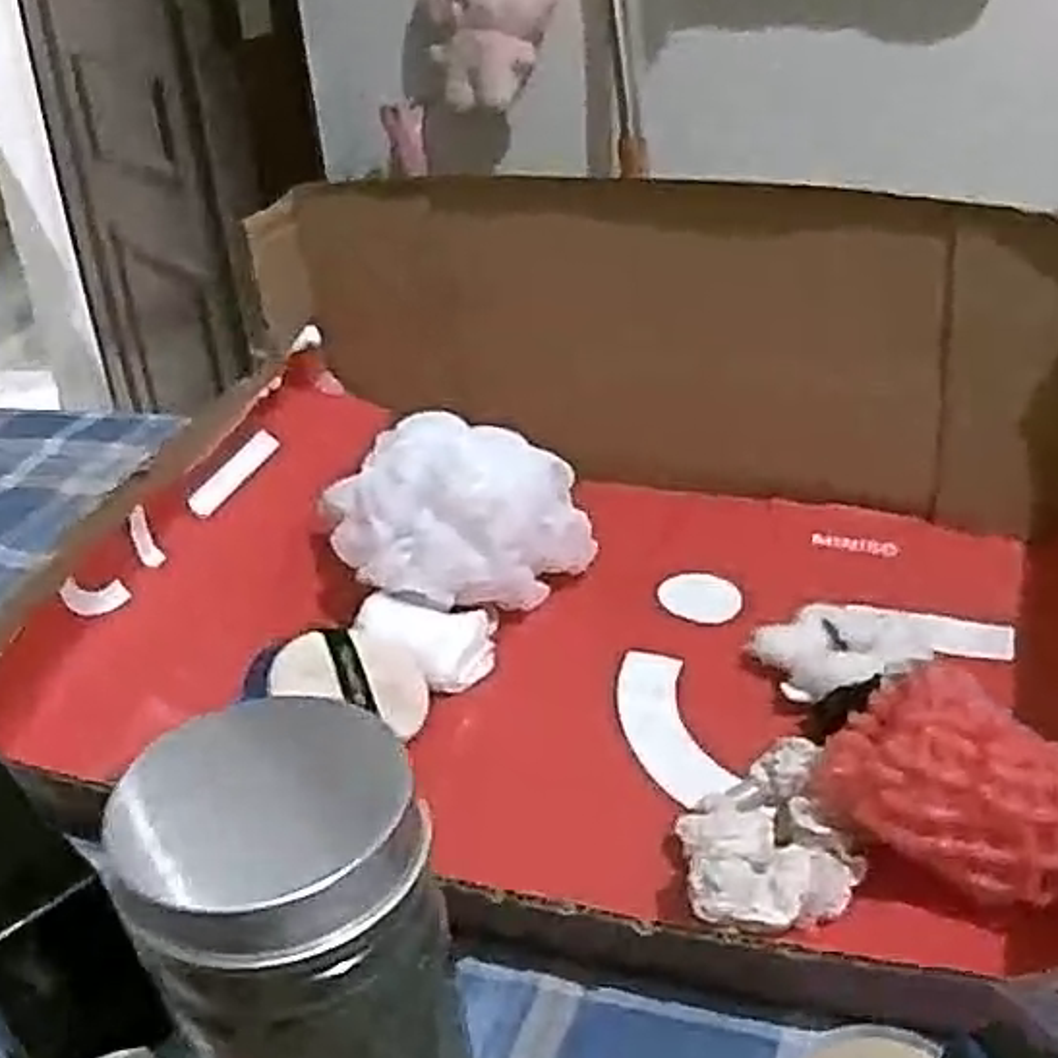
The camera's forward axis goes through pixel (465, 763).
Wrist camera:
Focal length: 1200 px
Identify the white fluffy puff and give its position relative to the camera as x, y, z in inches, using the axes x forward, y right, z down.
16.0, -0.1, -2.5
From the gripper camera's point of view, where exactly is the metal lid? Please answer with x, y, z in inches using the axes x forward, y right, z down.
8.0, -1.3, 0.8
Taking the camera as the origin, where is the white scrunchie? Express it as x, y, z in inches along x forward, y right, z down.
12.1, 3.1, 1.6
